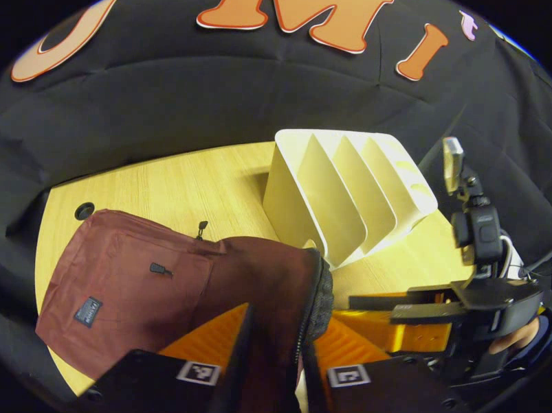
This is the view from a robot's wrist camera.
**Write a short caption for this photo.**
A maroon backpack and a cream-coloured divided organizer sit on a wooden table in front of black fabric, with robot grippers reaching in.

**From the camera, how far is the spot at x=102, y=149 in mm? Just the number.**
373

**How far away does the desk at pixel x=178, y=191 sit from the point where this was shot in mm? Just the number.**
472

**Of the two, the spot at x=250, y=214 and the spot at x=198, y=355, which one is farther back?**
spot at x=250, y=214

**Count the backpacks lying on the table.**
There is one backpack on the table.

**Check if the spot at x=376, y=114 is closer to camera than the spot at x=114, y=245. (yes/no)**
no

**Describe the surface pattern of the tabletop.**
The tabletop has a light, yellowish wood-grain pattern.

